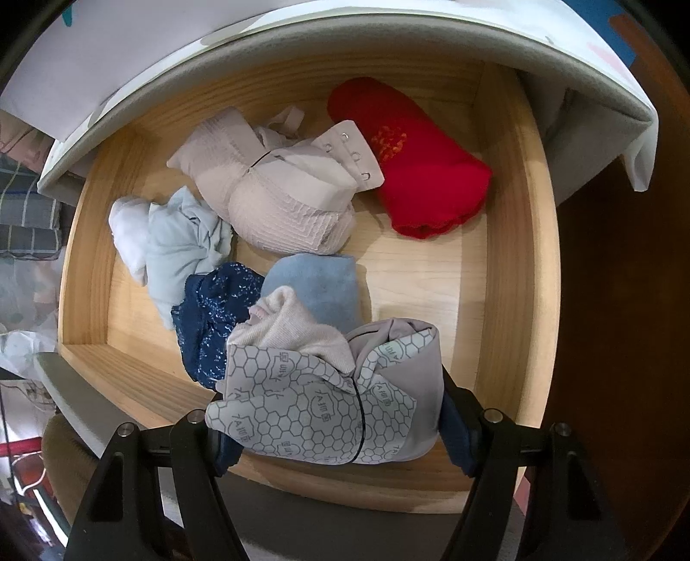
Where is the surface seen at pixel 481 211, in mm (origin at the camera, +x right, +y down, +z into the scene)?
(98, -59, 166)

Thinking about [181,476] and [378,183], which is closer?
[181,476]

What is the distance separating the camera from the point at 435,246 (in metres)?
0.171

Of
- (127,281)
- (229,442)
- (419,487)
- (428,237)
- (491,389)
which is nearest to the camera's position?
(229,442)

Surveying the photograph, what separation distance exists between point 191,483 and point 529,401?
0.123 metres

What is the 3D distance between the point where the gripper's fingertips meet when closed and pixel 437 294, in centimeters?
8.0

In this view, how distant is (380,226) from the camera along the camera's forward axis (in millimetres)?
179

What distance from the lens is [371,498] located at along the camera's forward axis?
96mm

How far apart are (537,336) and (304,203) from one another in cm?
12.2

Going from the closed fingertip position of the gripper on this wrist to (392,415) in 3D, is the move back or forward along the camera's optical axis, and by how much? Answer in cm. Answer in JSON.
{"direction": "back", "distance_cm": 4.5}

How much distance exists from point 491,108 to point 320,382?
7.68 inches

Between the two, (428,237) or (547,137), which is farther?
(428,237)

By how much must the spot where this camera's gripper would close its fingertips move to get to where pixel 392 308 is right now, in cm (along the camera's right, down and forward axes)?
(3.0, -2.7, 4.4)

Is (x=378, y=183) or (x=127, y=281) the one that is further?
(x=127, y=281)

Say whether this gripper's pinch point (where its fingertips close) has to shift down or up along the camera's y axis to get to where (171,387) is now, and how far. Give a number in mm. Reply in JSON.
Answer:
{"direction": "down", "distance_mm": 40}

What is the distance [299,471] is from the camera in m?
0.107

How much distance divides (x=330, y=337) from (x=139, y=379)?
191 mm

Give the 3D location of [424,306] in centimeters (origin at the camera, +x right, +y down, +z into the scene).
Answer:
(5.3, 0.8, 16.9)

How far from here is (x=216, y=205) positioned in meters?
0.156

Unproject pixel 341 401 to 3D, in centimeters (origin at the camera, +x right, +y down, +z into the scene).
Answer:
(-0.1, 3.4, 8.0)

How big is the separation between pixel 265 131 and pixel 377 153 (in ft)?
0.247

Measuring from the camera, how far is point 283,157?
0.438ft

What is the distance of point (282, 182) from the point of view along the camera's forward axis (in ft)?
0.413

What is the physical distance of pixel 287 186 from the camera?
12.4 cm

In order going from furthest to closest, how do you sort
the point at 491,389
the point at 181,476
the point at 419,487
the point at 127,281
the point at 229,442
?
the point at 127,281 > the point at 491,389 > the point at 419,487 > the point at 229,442 > the point at 181,476

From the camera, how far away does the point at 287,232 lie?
136 mm

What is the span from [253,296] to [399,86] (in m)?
0.207
